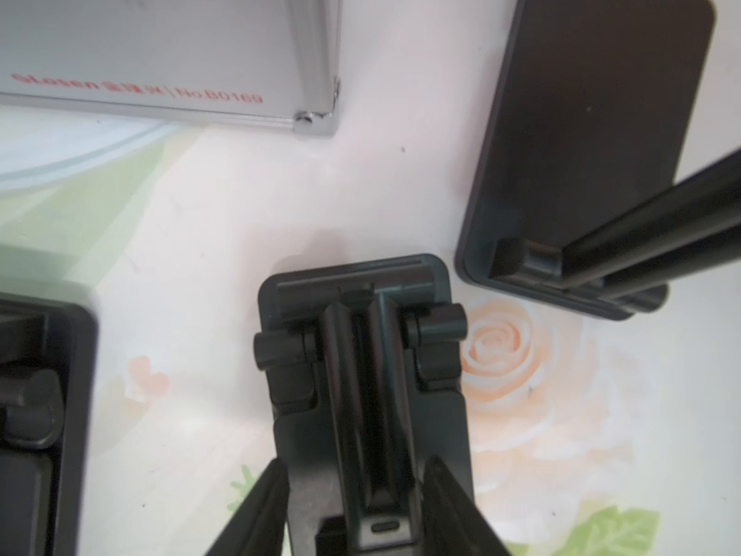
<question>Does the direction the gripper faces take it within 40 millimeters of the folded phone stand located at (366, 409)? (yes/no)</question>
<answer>Yes</answer>
